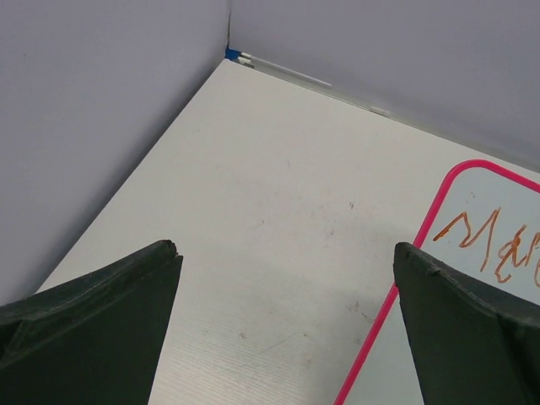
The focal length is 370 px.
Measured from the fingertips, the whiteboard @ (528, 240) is 22.5 cm away.
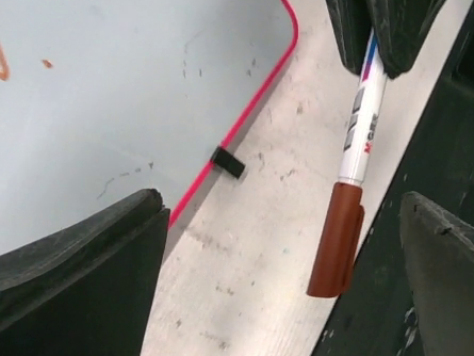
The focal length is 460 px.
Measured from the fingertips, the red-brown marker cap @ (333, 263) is 3.3 cm away.
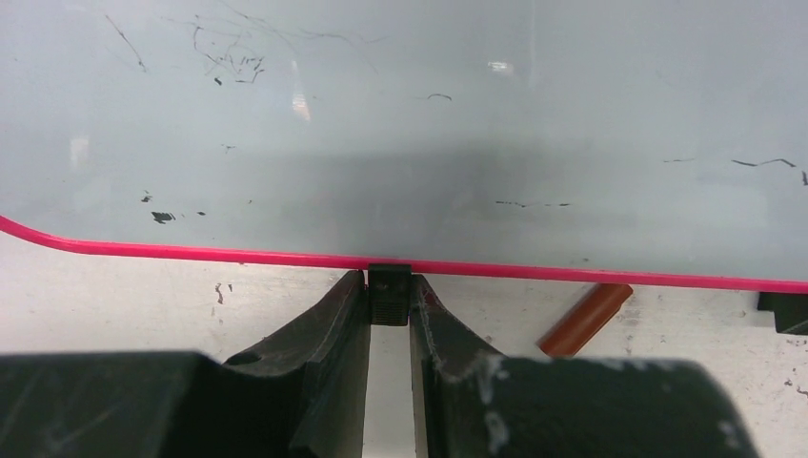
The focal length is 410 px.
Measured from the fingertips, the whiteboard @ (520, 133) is 7.5 cm away.
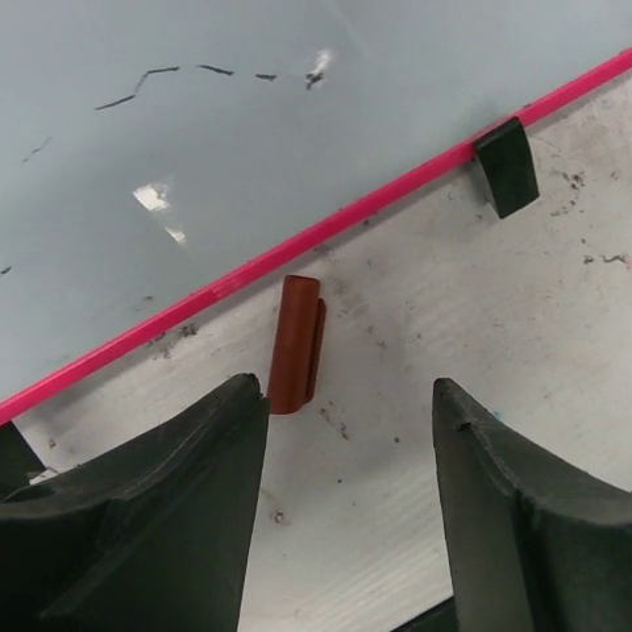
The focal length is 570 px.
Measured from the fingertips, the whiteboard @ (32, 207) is 8.1 cm away.
